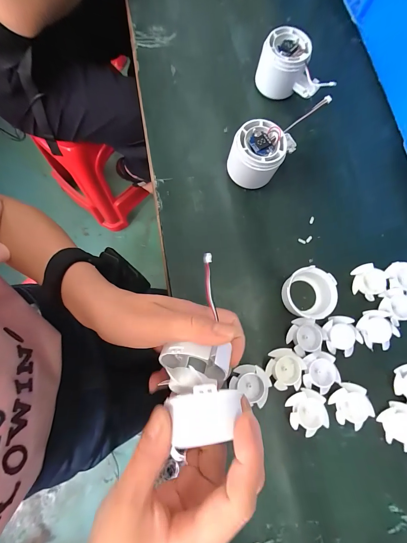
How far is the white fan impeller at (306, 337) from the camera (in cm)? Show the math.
Edges: (303, 317), (303, 357)
Physical size ≈ 4.3 cm
Size in the image = 357 - 317 = 40 px
Focal length ≈ 250 px
Distance = focal length × physical size / size in the image = 250 × 4.3 / 40 = 26.9 cm
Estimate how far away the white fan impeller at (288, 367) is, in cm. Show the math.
Edges: (285, 348), (285, 390)
Physical size ≈ 4.5 cm
Size in the image = 390 - 348 = 42 px
Distance = focal length × physical size / size in the image = 250 × 4.5 / 42 = 26.8 cm
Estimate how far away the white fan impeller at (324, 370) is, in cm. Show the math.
Edges: (322, 351), (322, 395)
Physical size ≈ 4.7 cm
Size in the image = 395 - 351 = 44 px
Distance = focal length × physical size / size in the image = 250 × 4.7 / 44 = 26.7 cm
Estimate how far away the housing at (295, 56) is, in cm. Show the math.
Edges: (255, 83), (336, 83)
Physical size ≈ 10.7 cm
Size in the image = 336 - 255 = 81 px
Distance = focal length × physical size / size in the image = 250 × 10.7 / 81 = 33.0 cm
